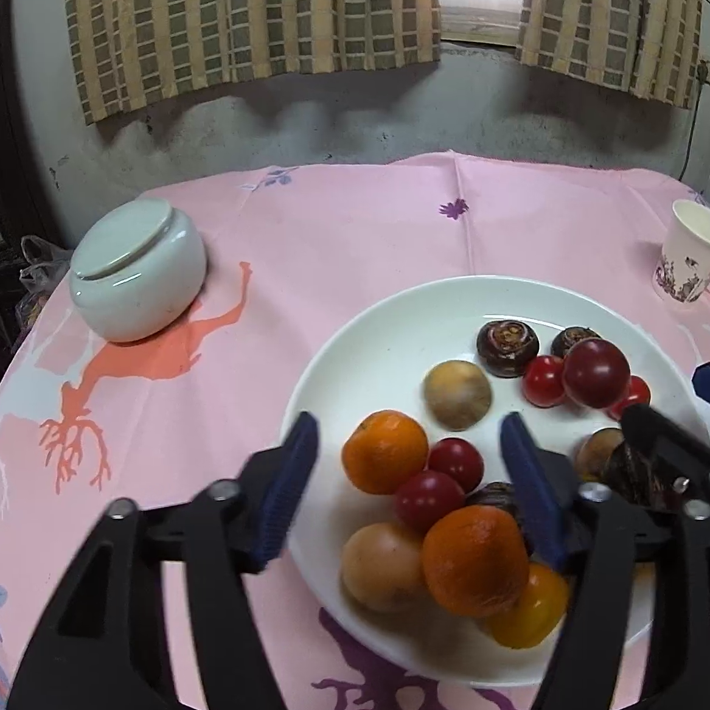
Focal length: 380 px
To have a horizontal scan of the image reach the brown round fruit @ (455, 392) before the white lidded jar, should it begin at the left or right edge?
Right.

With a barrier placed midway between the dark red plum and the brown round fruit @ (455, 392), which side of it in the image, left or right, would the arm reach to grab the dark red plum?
Right.

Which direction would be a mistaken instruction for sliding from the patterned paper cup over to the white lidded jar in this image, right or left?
Right.

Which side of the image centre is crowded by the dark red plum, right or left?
Right.

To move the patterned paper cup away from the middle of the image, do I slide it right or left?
Right.

